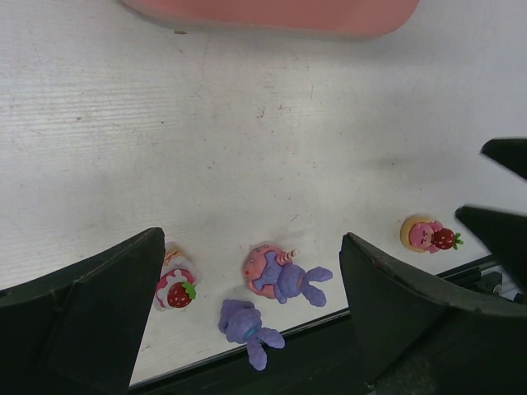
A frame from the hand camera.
The gripper backs away from the pink board at pixel column 357, row 18 by moving to the left.
From the camera's view, relative to the pink board at pixel column 357, row 18, the purple bunny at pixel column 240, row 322 is on the left.
